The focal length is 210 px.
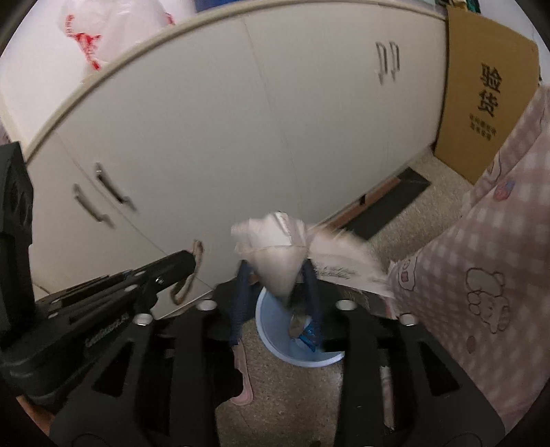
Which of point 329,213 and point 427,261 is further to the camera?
point 329,213

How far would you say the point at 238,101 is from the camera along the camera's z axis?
34.7 centimetres

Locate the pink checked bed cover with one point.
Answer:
(481,258)

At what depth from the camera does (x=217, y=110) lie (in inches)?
13.34

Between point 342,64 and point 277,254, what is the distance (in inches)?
18.66

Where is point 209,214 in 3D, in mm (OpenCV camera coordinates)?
(-155, 6, 480)

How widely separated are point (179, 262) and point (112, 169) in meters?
0.306

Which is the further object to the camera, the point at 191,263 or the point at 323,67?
the point at 323,67

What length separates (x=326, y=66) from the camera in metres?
0.372

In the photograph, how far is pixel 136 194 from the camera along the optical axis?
1.153 ft

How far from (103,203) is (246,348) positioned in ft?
2.020

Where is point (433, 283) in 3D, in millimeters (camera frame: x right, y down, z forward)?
(180, 82, 183)

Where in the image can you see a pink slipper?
(245, 394)

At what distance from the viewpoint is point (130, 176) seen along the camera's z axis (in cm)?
32.3

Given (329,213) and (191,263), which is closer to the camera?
(191,263)

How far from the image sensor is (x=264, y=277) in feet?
0.386

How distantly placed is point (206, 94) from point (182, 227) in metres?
0.298

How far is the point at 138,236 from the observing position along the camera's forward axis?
0.408m

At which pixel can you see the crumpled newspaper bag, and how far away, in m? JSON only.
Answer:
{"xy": [278, 254], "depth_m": 0.115}

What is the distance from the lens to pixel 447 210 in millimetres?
701
